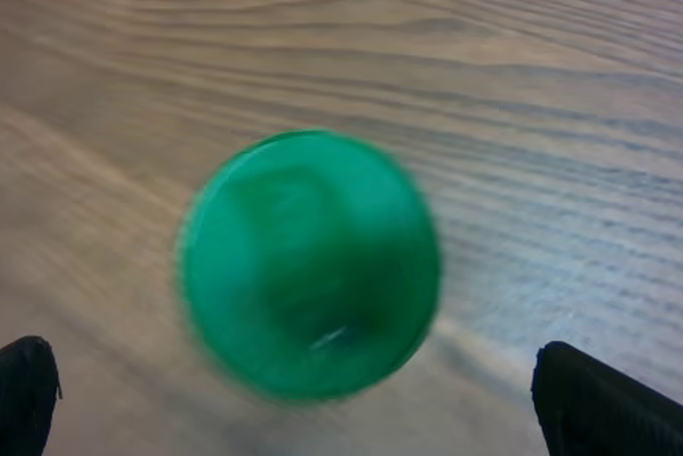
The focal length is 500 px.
A grasp on the green lid requires a jaw opening of about six centimetres.
